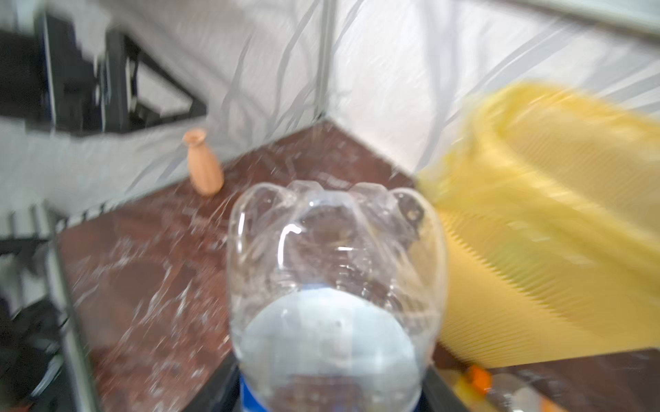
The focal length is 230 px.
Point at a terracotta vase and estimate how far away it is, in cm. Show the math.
Position in the image: (207, 178)
Edge pixels: (188, 166), (216, 157)
Span in pixels = sqrt((216 - 188)**2 + (166 - 157)**2) = 29 px
True span ~ 5.6 cm
Distance from the camera = focal length * true span / span in pixels = 230 * 5.6 / 29 = 44.4 cm
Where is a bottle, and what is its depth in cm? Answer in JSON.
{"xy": [509, 393], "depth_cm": 30.5}
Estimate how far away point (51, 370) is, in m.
0.294
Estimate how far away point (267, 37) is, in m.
0.567
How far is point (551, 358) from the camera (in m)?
0.258
